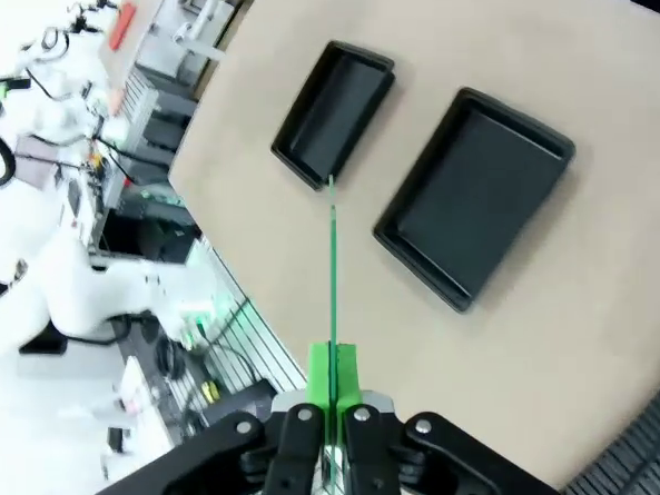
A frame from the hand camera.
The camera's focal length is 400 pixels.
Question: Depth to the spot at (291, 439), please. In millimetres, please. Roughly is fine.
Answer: about 91 mm

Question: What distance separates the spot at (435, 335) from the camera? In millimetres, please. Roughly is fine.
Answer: about 395 mm

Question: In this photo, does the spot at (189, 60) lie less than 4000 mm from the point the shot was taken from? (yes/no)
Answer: yes

